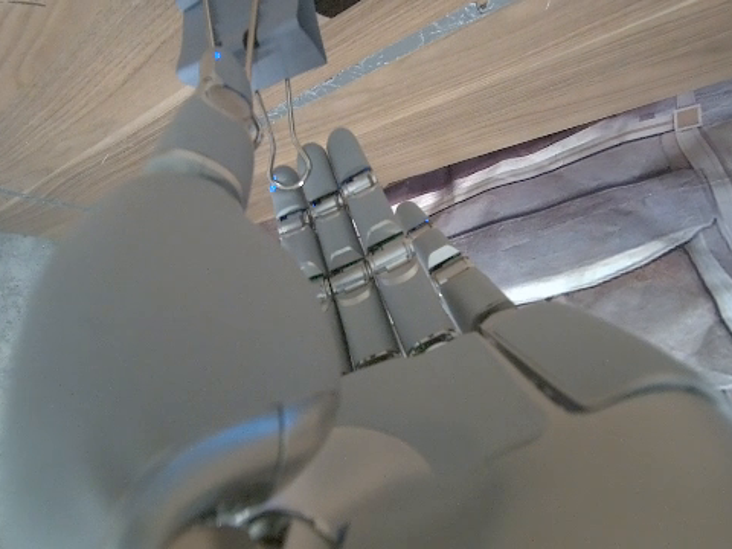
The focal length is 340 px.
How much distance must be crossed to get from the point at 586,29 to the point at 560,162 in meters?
0.22

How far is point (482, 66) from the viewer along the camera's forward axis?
1.125 ft

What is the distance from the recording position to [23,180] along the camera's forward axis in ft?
1.47

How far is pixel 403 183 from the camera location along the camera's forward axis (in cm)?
59.2

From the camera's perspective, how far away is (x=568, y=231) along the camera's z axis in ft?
1.65

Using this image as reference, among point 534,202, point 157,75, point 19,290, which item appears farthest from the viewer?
point 19,290

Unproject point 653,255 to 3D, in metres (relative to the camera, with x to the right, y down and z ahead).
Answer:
(0.369, -0.022, 0.456)

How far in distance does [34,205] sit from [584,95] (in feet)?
2.62

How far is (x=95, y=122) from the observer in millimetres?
353

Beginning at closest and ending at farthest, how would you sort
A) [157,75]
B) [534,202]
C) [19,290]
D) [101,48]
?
1. [101,48]
2. [157,75]
3. [534,202]
4. [19,290]

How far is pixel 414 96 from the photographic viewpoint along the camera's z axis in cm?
37.7

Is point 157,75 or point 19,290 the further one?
point 19,290

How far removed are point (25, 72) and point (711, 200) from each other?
27.76 inches

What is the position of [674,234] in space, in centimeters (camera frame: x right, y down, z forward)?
(38.8, -4.6, 44.7)

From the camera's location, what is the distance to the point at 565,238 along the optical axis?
1.650 ft

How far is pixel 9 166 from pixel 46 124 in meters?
0.13

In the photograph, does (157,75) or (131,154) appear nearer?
(157,75)

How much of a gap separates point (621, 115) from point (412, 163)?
27.1 centimetres

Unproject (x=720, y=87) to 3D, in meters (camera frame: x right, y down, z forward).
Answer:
(0.419, -0.203, 0.428)

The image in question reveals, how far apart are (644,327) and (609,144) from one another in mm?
224

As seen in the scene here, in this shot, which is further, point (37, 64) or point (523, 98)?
point (523, 98)

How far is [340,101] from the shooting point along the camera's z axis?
370mm

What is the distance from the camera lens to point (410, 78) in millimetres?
348
